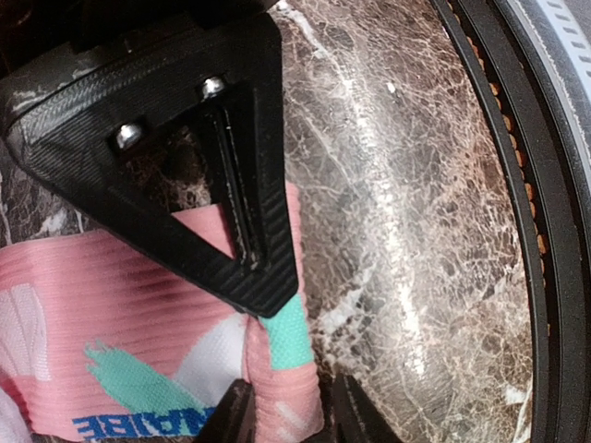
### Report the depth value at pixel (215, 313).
10.5 cm

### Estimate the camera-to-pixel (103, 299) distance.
10.4 cm

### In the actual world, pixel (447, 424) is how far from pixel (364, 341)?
5.6 cm

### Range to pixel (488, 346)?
10.4 cm

